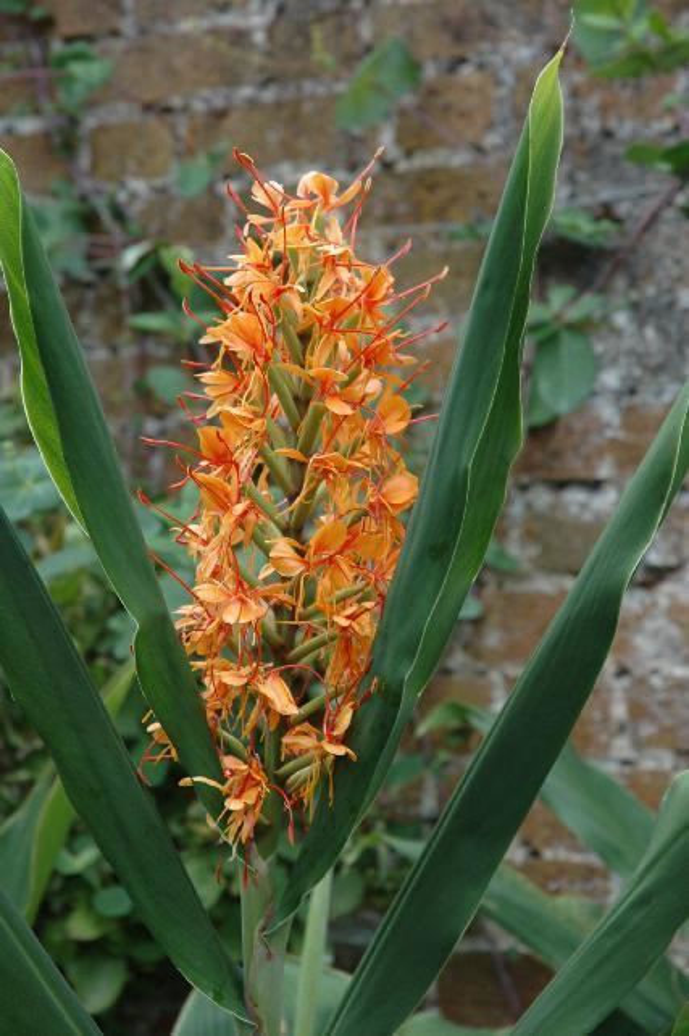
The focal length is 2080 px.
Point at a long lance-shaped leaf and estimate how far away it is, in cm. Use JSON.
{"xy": [450, 492], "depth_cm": 84.6}
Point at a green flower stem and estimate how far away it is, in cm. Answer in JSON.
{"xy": [262, 951], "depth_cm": 86.6}
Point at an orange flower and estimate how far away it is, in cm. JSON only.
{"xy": [294, 491], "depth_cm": 86.9}
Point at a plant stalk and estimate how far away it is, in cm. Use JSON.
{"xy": [313, 957], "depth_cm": 96.3}
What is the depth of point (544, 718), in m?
0.851
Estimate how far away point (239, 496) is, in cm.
84.9
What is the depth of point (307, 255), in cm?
88.1
